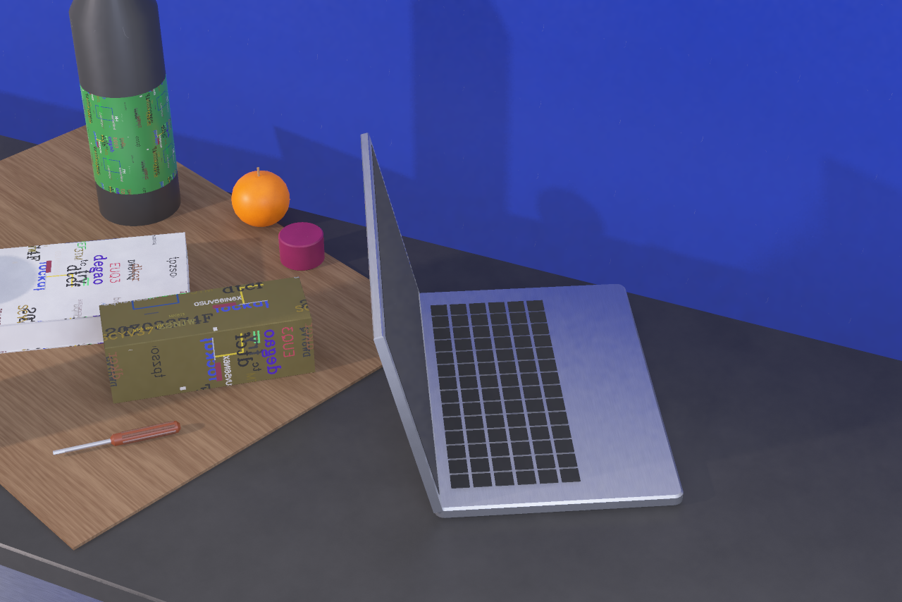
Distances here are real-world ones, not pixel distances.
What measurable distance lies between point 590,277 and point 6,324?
2.522 ft

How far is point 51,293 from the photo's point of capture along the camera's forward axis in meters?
1.54

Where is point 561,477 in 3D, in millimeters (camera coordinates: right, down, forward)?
(95, 151, 1367)

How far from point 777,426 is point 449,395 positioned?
29.8 cm

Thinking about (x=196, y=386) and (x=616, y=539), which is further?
(x=196, y=386)

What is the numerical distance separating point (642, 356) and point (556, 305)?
0.11 metres

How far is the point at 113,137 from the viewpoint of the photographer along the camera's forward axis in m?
1.64

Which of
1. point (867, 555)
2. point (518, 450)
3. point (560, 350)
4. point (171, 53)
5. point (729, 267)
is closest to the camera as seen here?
point (867, 555)

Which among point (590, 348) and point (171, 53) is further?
point (171, 53)

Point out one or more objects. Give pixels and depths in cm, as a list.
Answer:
- screwdriver (131, 436): 141.2 cm
- laptop (515, 387): 146.6 cm

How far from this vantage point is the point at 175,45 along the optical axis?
206.4 centimetres

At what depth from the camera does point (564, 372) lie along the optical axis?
4.873 ft

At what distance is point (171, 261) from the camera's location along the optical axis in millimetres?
1589

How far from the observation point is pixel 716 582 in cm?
128.6

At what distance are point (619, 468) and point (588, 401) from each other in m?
0.09

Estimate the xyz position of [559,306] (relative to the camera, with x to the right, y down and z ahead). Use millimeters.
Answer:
(107, 5, 1569)

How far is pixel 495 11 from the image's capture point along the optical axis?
1.84m

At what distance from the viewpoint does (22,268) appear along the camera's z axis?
1.58 metres
